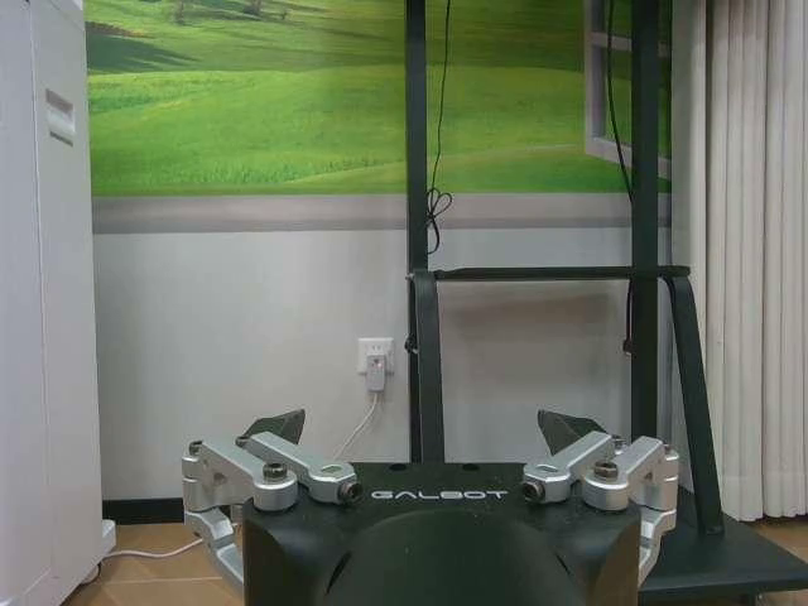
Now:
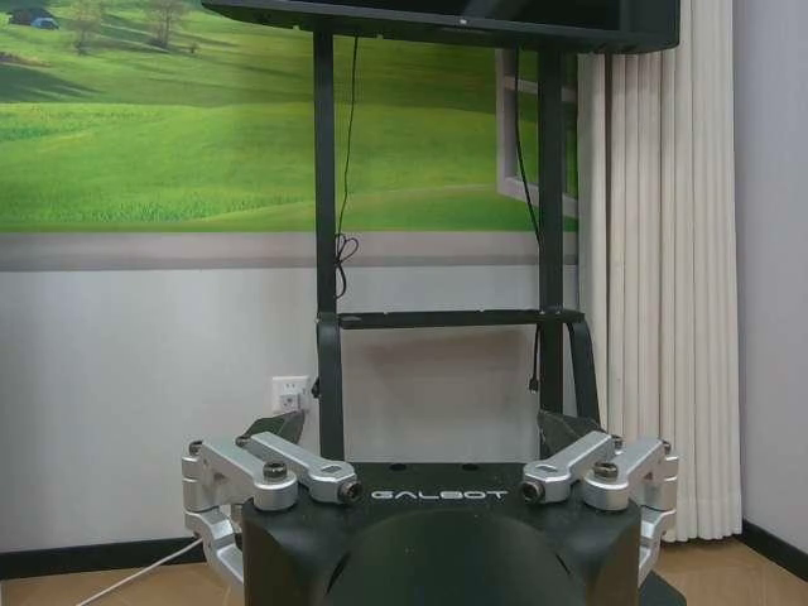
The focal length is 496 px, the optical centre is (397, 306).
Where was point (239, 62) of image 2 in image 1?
[327, 26]
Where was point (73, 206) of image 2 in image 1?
[172, 170]
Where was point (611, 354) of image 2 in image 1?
[711, 315]
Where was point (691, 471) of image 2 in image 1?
[798, 441]
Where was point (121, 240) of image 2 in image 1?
[216, 203]
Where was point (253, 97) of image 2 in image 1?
[341, 61]
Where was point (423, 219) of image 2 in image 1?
[509, 180]
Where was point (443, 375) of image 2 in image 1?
[529, 339]
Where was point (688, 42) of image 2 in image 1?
out of view
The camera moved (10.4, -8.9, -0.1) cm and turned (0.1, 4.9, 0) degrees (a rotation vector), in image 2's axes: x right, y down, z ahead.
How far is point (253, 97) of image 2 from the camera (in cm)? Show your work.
In image 1: (341, 61)
Lens distortion: small
Corrected for the turn = (341, 61) rotated by (-0.1, -4.9, 0) degrees = (298, 59)
Parallax in x = 298 − 253 = 45 px
Pixels from centre = 298 − 397 = -99 px
Depth = (focal length × move right − pixels from centre × move ahead) / parallax = (496 × 10.4 − (-99) × (-0.1)) / 45 = (5158.4 − 9.9) / 45 = 5148.5 / 45 = 114.4 cm
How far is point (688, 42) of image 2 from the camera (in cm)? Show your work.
In image 1: out of view, so can't triangulate
Depth by eye ≈ 113.6 cm
